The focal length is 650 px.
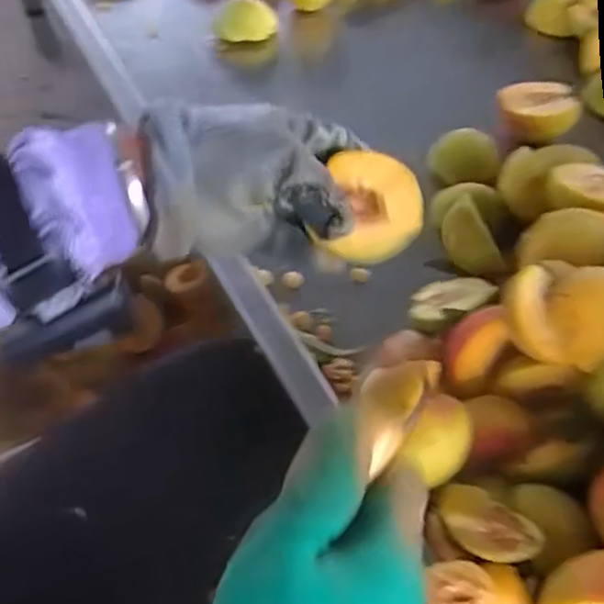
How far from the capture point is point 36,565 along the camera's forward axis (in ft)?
1.206

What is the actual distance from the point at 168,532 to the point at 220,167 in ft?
0.716

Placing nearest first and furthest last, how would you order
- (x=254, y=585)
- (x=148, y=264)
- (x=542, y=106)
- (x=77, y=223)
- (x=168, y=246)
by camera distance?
(x=254, y=585)
(x=77, y=223)
(x=168, y=246)
(x=542, y=106)
(x=148, y=264)

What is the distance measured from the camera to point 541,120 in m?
0.555

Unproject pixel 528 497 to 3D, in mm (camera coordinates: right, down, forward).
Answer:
(120, 104, 341)

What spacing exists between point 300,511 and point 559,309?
0.209m

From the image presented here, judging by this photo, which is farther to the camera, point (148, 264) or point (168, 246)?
point (148, 264)

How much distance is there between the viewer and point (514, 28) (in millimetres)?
732

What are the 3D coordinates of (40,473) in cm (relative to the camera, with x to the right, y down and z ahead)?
(-16.4, 10.7, 40.5)

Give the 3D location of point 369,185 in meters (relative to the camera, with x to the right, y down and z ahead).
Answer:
(0.039, -0.068, 0.377)

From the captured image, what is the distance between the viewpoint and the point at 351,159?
37.6cm

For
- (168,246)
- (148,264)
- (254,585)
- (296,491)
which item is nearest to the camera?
(254,585)

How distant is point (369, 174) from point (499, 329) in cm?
12.4

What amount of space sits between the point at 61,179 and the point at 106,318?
0.090 metres

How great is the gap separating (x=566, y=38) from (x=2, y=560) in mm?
716

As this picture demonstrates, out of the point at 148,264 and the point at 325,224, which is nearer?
the point at 325,224

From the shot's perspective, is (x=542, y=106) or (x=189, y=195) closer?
(x=189, y=195)

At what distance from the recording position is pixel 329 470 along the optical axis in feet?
0.721

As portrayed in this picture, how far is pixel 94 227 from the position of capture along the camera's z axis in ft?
1.024

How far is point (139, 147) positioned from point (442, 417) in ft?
0.670

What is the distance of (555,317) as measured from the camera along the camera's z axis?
0.353 m

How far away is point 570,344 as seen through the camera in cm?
35.3

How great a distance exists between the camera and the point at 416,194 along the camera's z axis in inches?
14.64
